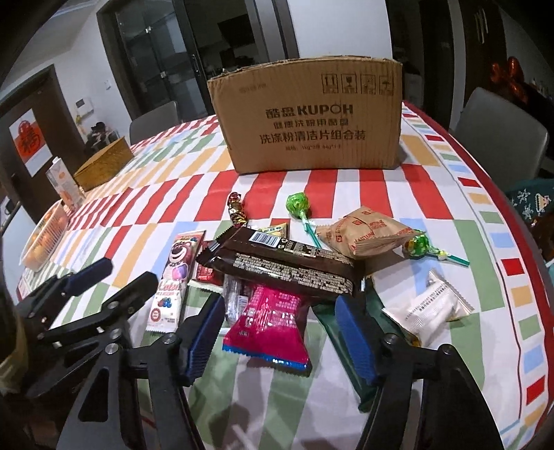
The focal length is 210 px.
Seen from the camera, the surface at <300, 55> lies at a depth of 97.0 centimetres.
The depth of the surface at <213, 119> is 61.4 centimetres.
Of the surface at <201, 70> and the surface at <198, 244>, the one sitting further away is the surface at <201, 70>.
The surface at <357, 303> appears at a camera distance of 10.1 centimetres.
